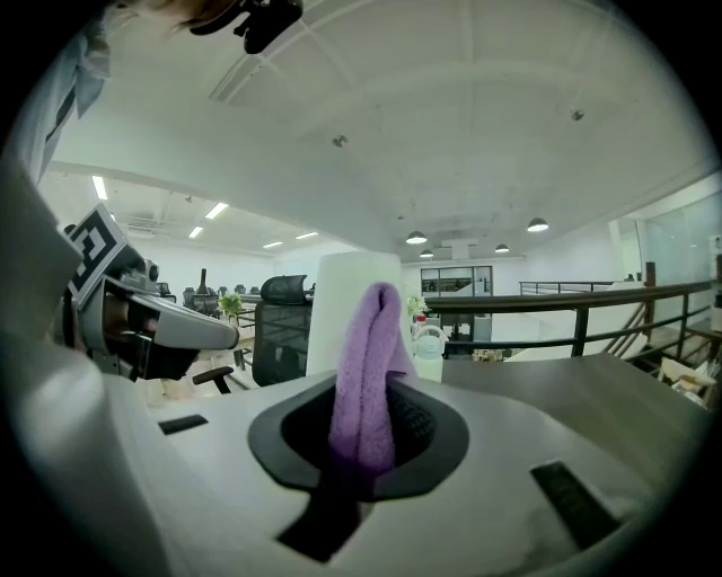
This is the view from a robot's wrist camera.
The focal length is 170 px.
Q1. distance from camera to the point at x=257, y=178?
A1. 184 cm

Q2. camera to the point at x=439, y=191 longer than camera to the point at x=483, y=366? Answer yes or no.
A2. yes

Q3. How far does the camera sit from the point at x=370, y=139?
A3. 220 cm

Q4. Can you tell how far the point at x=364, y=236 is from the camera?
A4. 444 cm

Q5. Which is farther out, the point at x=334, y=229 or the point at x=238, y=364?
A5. the point at x=334, y=229

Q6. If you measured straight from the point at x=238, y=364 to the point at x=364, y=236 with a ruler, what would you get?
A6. 390 cm

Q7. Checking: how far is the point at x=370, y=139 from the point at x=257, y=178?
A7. 180 cm

